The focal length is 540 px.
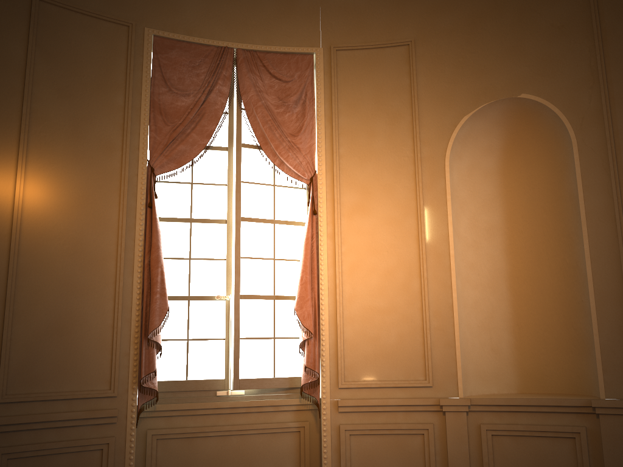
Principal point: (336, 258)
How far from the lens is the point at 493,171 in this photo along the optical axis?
4.54m

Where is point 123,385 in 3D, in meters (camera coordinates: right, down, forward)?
(-1.46, 0.87, 3.71)

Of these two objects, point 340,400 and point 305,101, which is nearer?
point 340,400

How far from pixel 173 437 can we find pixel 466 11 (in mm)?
4053

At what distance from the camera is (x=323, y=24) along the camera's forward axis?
4595 millimetres

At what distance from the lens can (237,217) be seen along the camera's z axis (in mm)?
4272

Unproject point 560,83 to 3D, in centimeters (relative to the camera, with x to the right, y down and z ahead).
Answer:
(166, -130, 401)

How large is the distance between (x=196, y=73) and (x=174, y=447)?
2903 mm

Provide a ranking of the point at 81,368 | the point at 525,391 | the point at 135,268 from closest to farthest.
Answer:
the point at 81,368 → the point at 135,268 → the point at 525,391

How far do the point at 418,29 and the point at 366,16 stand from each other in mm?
460

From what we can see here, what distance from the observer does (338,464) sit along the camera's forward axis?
156 inches

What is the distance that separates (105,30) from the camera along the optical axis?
13.3 feet

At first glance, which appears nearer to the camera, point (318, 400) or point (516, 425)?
point (516, 425)

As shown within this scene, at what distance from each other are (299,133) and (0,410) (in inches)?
111

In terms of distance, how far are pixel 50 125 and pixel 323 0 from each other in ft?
8.02

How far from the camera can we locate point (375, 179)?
4.33m

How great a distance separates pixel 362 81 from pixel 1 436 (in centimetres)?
363

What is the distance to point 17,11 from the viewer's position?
12.2 feet

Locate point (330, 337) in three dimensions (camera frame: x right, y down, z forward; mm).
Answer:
(-49, 606, 4119)

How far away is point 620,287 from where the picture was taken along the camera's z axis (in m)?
3.60

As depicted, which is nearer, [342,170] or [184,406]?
[184,406]

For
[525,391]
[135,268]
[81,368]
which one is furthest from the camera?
[525,391]

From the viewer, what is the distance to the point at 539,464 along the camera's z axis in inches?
145
